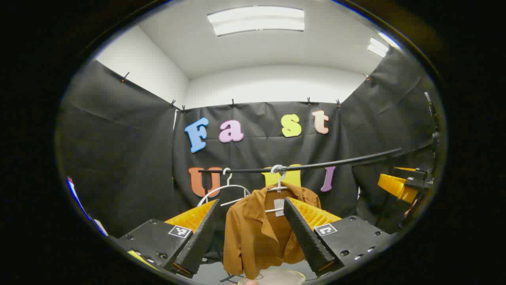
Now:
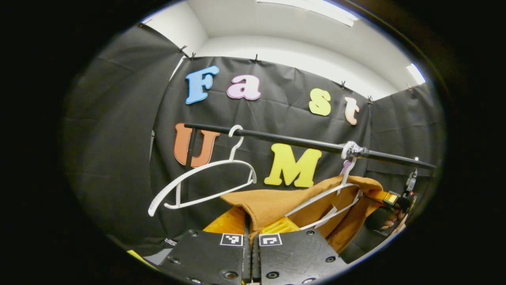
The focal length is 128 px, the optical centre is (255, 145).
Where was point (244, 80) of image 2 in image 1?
[229, 126]
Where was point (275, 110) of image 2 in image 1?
[257, 144]
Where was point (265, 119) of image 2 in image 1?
[252, 153]
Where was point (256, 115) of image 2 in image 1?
[244, 151]
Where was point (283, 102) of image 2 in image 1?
[262, 136]
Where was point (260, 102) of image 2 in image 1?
[245, 140]
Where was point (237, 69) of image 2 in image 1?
[221, 116]
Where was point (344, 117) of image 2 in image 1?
[315, 130]
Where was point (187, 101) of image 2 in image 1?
[192, 150]
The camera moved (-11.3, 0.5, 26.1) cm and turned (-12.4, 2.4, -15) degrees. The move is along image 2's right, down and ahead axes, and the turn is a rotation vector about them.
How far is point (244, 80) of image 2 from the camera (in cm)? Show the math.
Match in image 1: (229, 126)
Lens distortion: too large to triangulate
Depth ≈ 72.3 cm
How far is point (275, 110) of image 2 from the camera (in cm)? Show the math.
Match in image 1: (257, 144)
Lens distortion: too large to triangulate
Depth ≈ 70.6 cm
